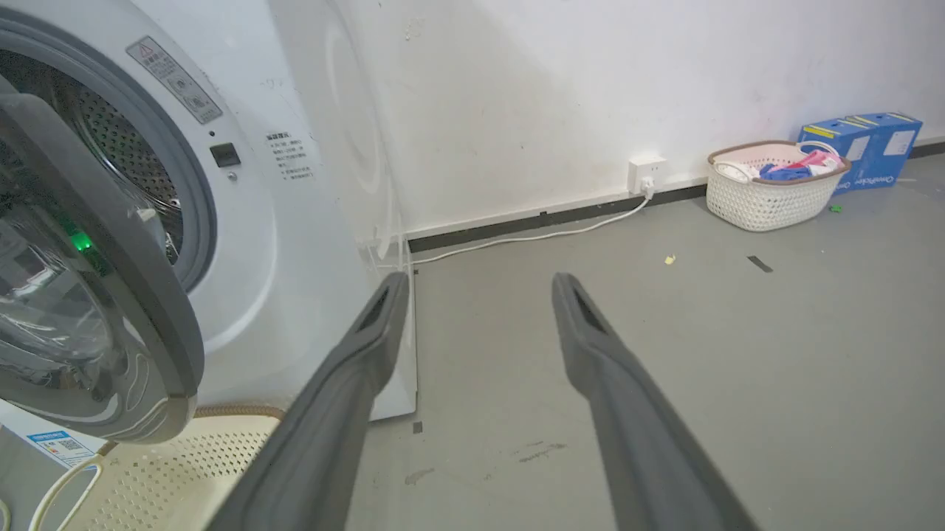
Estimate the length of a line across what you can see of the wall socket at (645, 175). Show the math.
Actual size: about 11.5 cm
Edges: (627, 175), (667, 175)
Apparent size = 667 - 627 = 40 px
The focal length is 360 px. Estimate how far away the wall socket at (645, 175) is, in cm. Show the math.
Depth = focal length * actual size / apparent size = 360 * 11.5 / 40 = 103.5 cm
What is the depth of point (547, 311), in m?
0.790
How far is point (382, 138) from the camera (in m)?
0.865
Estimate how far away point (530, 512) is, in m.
0.485
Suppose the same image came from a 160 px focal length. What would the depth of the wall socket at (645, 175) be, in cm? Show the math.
Depth = focal length * actual size / apparent size = 160 * 11.5 / 40 = 46.0 cm
